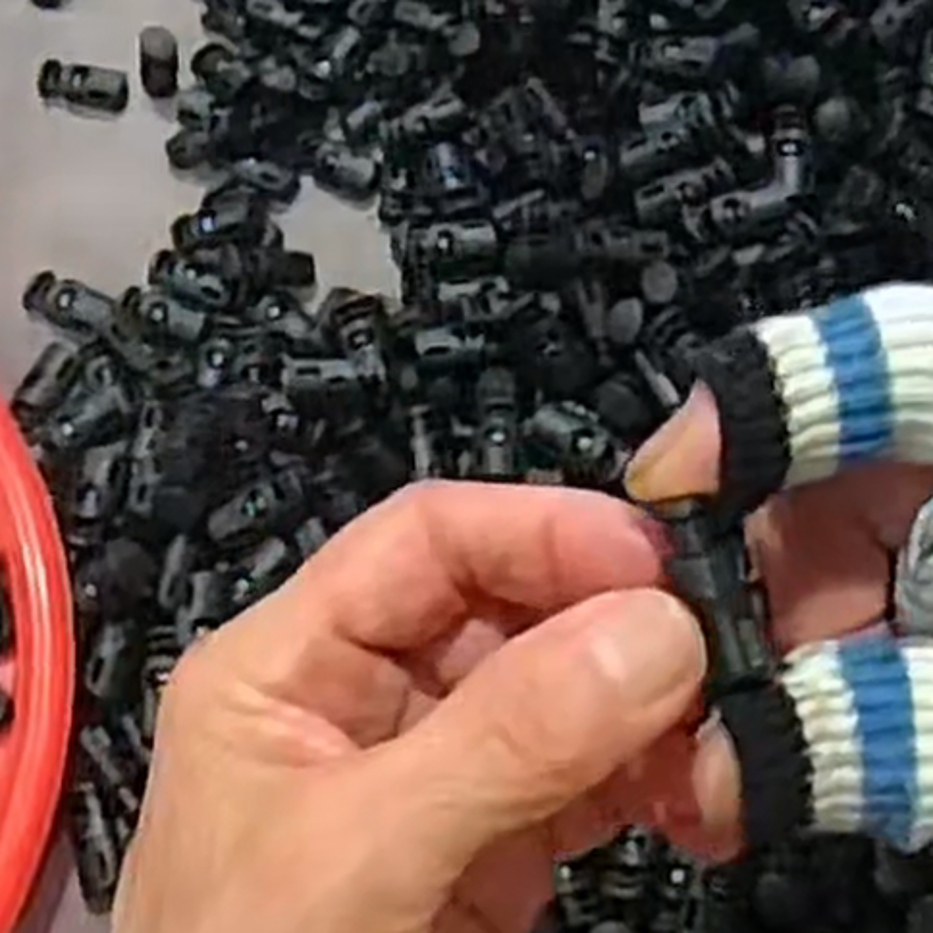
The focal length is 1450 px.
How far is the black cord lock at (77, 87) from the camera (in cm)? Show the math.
Endpoints: (36, 80), (130, 95)
Physical span ≈ 3.0 cm
Span in the image = √((130 - 36)² + (95 - 80)²) = 95 px
Depth = focal length · physical span / span in the image = 1450 · 3.0 / 95 = 45.8 cm
